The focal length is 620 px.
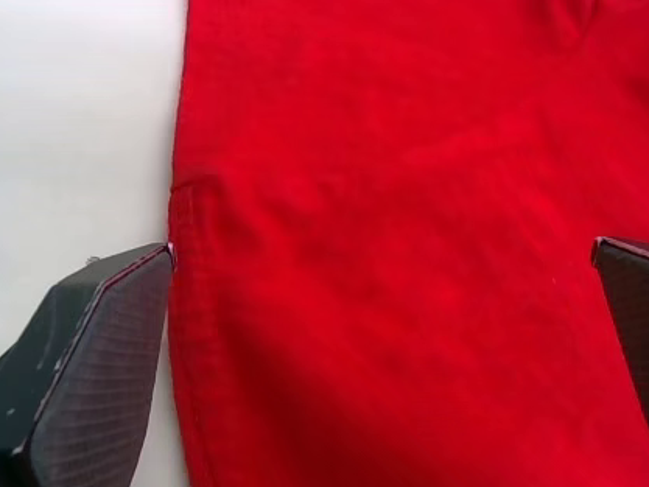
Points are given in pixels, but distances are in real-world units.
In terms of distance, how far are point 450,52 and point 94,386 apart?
14.7 cm

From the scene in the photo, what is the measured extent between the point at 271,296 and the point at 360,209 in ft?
0.10

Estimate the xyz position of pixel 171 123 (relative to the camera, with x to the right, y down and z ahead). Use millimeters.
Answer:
(-37, -29, 147)

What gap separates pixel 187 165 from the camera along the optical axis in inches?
5.49

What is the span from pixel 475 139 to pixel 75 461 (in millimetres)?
129

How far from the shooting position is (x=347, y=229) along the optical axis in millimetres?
140

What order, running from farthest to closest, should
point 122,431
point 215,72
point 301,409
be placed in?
1. point 215,72
2. point 301,409
3. point 122,431

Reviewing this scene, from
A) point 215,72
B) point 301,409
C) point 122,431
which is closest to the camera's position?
point 122,431

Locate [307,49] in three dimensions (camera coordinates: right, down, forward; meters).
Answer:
(-0.005, -0.055, 0.169)

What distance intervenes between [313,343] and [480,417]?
3.5cm

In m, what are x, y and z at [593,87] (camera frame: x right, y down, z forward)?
(0.081, -0.047, 0.183)

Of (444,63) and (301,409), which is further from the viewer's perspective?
(444,63)

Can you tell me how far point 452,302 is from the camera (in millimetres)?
136

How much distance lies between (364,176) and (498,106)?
0.171 ft

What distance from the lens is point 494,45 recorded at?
0.18 metres

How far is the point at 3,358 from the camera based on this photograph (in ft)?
0.22

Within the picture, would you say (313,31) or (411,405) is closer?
(411,405)

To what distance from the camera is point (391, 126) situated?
0.16 meters

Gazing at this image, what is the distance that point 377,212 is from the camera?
0.471 feet

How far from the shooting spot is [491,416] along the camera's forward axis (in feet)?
0.40

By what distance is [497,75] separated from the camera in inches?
6.99

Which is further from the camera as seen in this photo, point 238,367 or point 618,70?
point 618,70

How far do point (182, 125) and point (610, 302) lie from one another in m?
0.10
